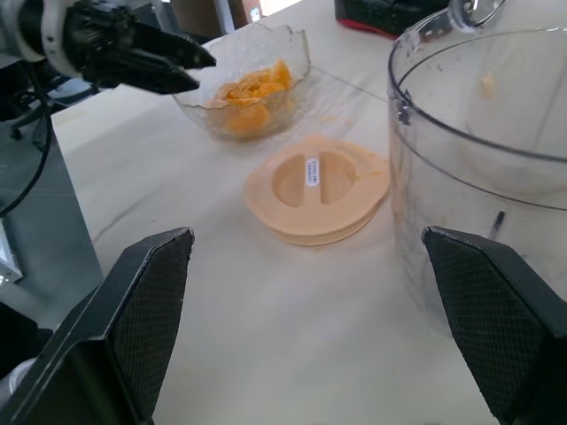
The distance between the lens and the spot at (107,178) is 43.4 centimeters.
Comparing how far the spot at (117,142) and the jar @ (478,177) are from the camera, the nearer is the jar @ (478,177).
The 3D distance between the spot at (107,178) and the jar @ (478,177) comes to 42.4 centimeters.
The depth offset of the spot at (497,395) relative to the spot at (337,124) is -34.9 centimeters.
